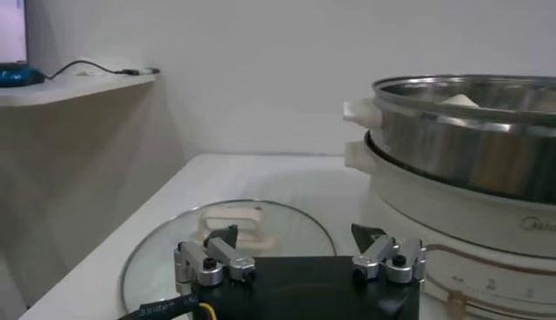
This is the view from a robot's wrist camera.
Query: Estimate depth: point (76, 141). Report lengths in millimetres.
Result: 814 millimetres.
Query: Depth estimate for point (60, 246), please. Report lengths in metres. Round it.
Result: 0.98 metres.
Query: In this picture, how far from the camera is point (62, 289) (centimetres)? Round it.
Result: 35 centimetres.
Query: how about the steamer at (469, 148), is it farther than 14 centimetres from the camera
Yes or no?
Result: Yes.
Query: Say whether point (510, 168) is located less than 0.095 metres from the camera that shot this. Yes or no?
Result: No.
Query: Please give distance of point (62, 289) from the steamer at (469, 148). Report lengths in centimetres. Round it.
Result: 48 centimetres.
